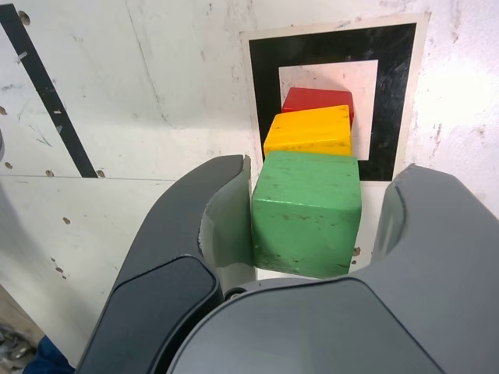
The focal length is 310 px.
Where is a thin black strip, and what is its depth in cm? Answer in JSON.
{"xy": [14, 29], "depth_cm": 23.1}
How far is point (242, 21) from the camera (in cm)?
19.0
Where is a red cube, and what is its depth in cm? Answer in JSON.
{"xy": [300, 99], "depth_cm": 18.6}
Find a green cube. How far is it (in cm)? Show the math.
Position in the image: (306, 209)
Edges: (251, 210), (359, 219)
Span in pixels = sqrt((359 - 251)^2 + (219 - 210)^2) = 108 px
Actual span ≈ 3.6 cm
Depth = focal length * actual span / span in pixels = 310 * 3.6 / 108 = 10.3 cm
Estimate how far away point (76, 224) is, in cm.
35.6
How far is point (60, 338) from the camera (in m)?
0.58
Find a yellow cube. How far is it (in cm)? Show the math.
Position in the image: (320, 130)
Edges: (269, 130), (350, 130)
Span in pixels = 350 - 269 = 81 px
Actual span ≈ 3.9 cm
Depth = focal length * actual span / span in pixels = 310 * 3.9 / 81 = 14.9 cm
